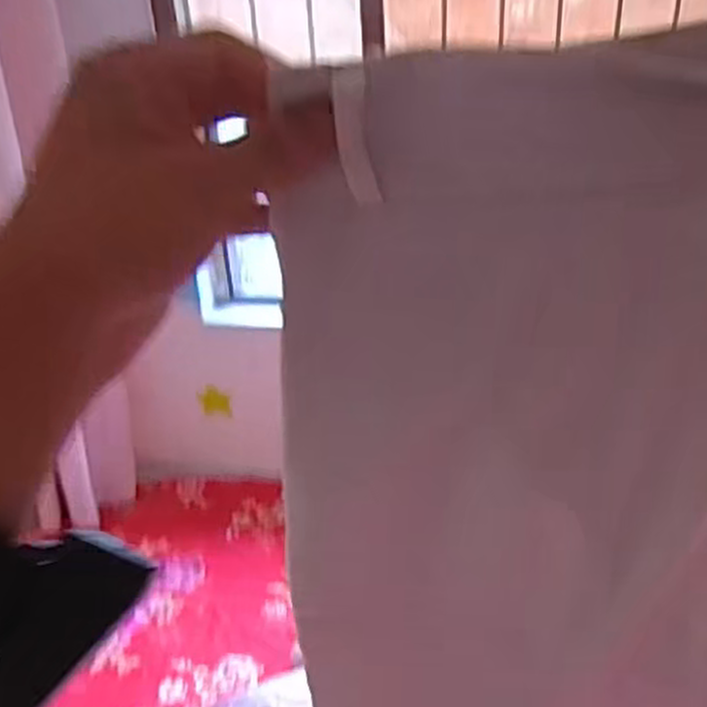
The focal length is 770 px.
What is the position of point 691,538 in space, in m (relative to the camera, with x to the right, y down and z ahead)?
(0.185, 0.099, 0.378)

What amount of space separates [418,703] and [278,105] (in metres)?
0.38

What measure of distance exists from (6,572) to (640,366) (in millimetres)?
262

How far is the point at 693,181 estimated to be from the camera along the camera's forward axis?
0.30 meters

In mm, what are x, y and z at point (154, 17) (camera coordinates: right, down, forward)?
(-337, -590, 1750)

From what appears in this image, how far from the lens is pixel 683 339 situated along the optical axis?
1.067 feet

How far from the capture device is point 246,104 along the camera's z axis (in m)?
0.31

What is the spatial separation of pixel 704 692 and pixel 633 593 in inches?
4.83

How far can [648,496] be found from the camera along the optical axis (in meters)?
0.36

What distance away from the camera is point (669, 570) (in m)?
0.40

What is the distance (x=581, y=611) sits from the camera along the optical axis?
413mm

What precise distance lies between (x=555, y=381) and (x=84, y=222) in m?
0.20

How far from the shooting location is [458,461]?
0.39m

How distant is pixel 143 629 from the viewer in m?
1.56

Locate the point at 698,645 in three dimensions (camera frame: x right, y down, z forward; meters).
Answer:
(0.222, 0.185, 0.431)

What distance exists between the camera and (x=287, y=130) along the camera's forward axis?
31.5 cm
